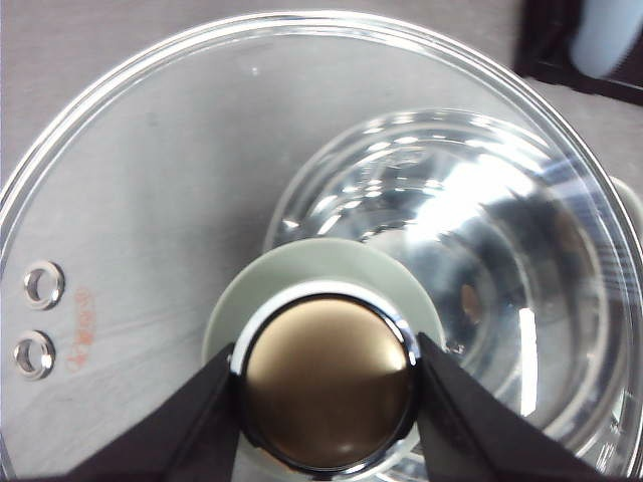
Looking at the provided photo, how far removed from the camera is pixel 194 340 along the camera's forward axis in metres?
0.393

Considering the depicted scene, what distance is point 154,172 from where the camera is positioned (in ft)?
1.412

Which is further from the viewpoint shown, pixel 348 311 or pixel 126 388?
pixel 126 388

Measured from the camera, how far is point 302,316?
0.342ft

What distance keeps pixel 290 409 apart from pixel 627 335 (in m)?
0.142

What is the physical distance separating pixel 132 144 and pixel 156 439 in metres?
0.413

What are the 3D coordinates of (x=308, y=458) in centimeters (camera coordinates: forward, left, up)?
(10.1, 0.6, -4.8)

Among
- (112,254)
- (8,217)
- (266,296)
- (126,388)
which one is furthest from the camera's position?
(112,254)

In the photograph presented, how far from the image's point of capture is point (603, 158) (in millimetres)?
484

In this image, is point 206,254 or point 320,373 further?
point 206,254

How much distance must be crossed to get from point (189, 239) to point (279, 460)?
13.44 inches

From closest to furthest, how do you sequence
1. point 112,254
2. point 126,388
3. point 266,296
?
point 266,296, point 126,388, point 112,254

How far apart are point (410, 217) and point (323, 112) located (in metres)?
0.162

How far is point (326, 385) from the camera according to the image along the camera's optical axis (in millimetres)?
102

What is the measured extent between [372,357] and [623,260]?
12.3 cm

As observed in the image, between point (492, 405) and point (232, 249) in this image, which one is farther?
point (232, 249)

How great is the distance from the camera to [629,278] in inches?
6.77

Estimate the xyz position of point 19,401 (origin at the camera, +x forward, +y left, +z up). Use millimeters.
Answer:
(367, 253, -129)

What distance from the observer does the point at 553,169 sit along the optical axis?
0.184 m

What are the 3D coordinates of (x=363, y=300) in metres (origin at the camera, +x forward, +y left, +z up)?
(0.106, -0.007, -0.014)

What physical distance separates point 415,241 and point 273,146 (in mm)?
173

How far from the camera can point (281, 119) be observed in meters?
0.457

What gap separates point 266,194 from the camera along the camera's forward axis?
0.435 metres
